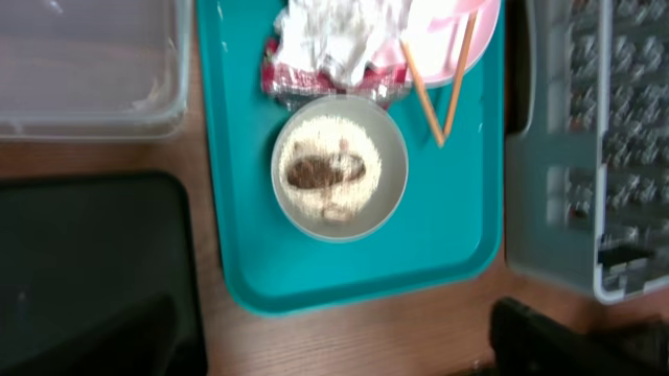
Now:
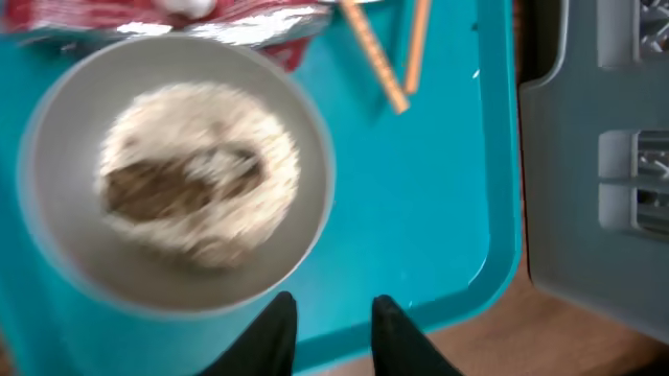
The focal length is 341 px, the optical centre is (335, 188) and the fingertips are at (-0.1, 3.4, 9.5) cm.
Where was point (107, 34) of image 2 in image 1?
[305, 92]
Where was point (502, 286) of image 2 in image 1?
[487, 261]
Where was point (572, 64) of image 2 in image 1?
[534, 127]
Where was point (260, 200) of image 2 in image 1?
[359, 185]
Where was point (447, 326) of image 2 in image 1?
[453, 281]
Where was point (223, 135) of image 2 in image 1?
[346, 146]
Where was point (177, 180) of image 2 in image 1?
[323, 168]
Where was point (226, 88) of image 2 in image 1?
[349, 121]
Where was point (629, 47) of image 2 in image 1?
[563, 121]
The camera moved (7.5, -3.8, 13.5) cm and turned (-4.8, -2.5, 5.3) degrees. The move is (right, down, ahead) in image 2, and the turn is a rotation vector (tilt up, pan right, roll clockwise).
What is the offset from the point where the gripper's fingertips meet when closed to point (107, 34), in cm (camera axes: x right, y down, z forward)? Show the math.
Same point in image 1: (305, 92)
Lens distortion: small
With the camera's turn undone = (305, 92) rotated by (4.8, 2.5, -5.3) degrees = (309, 63)
Shift in x = 309 - 107 = 202 px
Pixels from centre = 309 - 335 = -26 px
Depth = (focal length * move right - pixels from centre * move ahead) / shift = (341 * 7.5 - (-26) * 13.5) / 202 = (2557.5 - (-351)) / 202 = 2908.5 / 202 = 14.4 cm
Right of the camera ≈ -9.8 cm
Down from the camera ≈ -6.6 cm
From the fingertips = (right, down, depth) - fingertips = (-9.8, -6.6, 14.4) - (-0.1, 3.4, 9.5) = (-9.7, -10.0, 4.9) cm
Is that point where the fingertips would close? no
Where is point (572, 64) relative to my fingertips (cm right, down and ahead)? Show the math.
Same point in image 1: (534, 127)
Lens distortion: small, but the point shifts too little to triangulate reliably
Depth by eye ≈ 20.3 cm
Right of the camera ≈ 14.3 cm
Down from the camera ≈ -7.5 cm
From the fingertips = (right, down, depth) - fingertips = (14.3, -7.5, 20.3) - (-0.1, 3.4, 9.5) = (14.4, -10.9, 10.8) cm
Is that point where the fingertips would close? no
